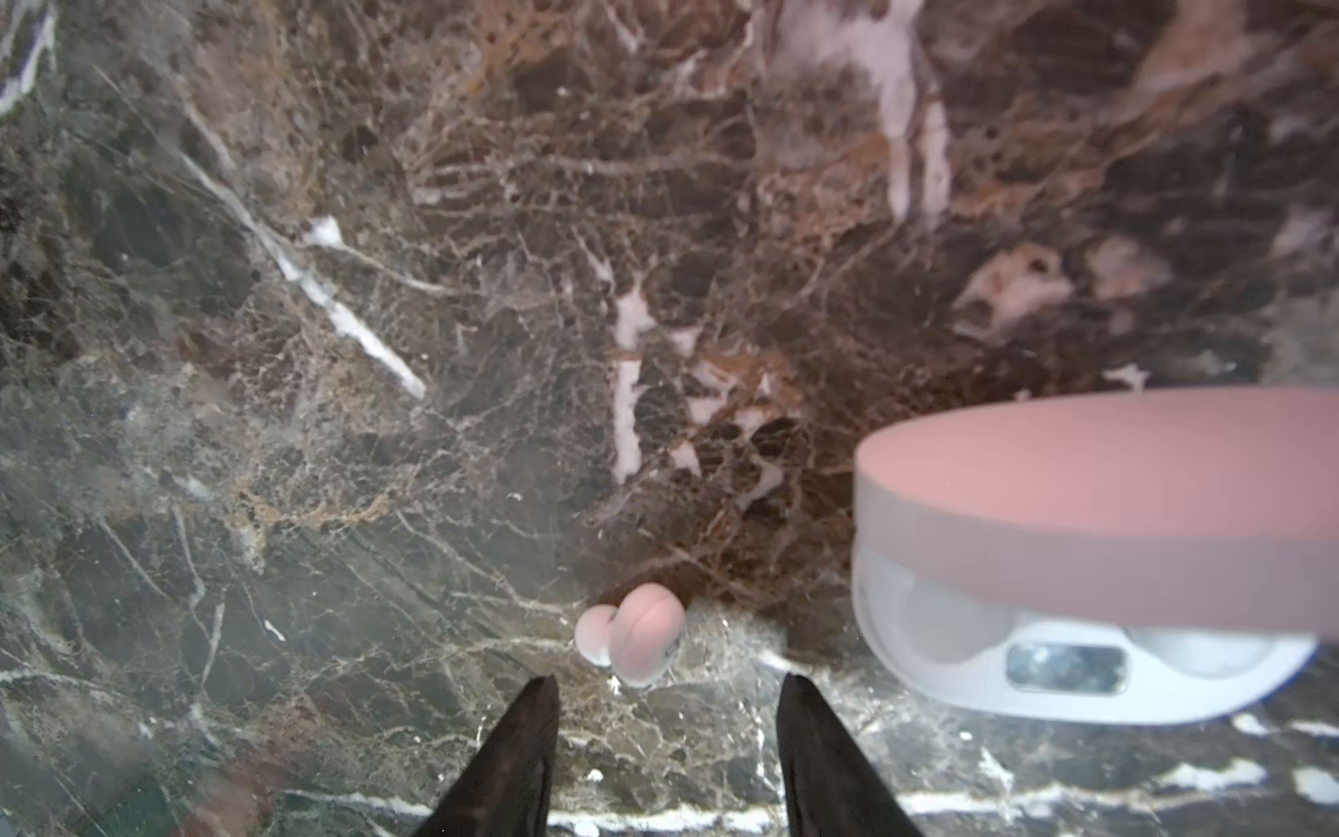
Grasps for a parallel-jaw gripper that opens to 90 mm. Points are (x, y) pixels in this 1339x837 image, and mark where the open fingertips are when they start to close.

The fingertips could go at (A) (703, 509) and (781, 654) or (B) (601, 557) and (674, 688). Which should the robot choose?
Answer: B

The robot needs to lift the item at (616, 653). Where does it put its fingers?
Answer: [[591, 550], [686, 697]]

